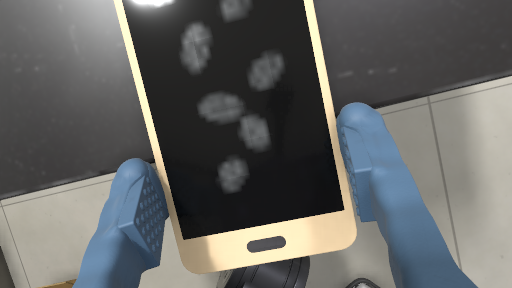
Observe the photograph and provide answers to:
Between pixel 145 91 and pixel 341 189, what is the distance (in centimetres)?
9.0

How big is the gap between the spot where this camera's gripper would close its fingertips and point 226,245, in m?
0.04

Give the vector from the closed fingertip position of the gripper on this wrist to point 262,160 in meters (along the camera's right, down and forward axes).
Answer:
(0.006, -0.001, -0.004)

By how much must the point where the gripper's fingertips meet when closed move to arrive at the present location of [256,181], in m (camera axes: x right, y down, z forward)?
(0.004, 0.008, -0.002)

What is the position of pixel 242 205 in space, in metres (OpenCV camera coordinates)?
(-0.006, 0.026, 0.135)

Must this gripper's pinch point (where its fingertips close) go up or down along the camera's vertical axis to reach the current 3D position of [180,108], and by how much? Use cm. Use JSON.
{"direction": "up", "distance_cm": 2.2}

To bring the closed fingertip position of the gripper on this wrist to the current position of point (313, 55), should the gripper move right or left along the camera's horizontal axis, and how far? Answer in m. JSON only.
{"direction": "right", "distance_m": 0.026}

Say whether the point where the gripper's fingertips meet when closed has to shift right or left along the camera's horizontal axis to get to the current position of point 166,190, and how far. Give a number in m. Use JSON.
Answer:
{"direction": "left", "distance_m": 0.035}

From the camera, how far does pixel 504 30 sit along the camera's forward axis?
123 millimetres

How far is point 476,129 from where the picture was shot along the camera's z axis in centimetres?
79.8

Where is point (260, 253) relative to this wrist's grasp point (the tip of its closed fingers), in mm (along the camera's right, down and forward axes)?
(5, 39, 2)

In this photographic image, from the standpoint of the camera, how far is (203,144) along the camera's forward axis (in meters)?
0.13

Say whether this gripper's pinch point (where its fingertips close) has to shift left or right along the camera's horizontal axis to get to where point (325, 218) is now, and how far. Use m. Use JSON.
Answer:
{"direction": "right", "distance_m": 0.032}

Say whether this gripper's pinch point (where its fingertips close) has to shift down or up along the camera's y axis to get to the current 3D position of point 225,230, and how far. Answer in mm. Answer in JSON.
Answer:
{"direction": "down", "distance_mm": 29}

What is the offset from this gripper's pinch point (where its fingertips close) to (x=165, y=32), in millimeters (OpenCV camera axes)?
(-33, -52, -7)

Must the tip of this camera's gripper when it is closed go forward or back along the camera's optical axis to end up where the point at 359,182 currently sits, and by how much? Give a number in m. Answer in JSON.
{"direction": "back", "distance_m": 0.039}

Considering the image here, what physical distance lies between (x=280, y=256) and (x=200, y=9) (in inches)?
4.20

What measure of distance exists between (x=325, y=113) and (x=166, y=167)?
0.07 m

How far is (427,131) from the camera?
31.77 inches

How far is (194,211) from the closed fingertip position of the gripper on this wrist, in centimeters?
3.1
